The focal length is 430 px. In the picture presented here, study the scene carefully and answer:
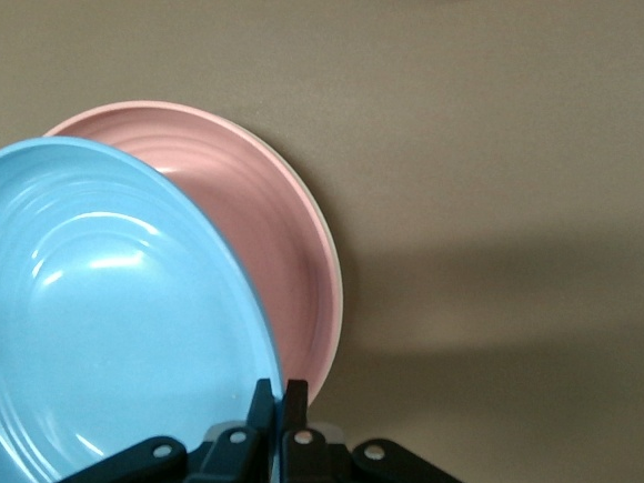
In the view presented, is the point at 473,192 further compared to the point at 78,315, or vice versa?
the point at 473,192

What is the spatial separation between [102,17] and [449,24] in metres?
0.195

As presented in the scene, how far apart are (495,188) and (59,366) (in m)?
0.216

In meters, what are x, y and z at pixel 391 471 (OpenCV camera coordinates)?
(0.017, 0.055, 0.102)

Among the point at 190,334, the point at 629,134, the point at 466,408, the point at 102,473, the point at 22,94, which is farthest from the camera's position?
the point at 22,94

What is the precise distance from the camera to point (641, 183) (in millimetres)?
211

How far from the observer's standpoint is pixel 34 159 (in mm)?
146

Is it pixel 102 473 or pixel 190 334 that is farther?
pixel 190 334

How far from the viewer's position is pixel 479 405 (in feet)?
0.765

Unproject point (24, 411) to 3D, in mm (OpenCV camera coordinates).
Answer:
(-122, 70, 171)

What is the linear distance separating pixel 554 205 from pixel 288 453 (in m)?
0.182

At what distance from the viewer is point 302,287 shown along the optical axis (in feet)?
0.744

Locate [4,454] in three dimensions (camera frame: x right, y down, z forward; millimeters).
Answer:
(-130, 87, 169)

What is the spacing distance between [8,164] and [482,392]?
0.240 meters

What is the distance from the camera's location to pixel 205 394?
0.162 metres

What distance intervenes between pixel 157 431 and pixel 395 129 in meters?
0.180

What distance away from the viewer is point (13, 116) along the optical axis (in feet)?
0.863

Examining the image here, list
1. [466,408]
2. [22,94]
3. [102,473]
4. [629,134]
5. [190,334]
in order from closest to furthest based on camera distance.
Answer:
[102,473] → [190,334] → [629,134] → [466,408] → [22,94]

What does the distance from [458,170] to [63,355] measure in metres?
0.200

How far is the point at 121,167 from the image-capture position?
14.5 cm

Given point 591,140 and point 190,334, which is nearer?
point 190,334

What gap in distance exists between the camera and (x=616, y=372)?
220mm

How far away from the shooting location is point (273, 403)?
0.142 meters
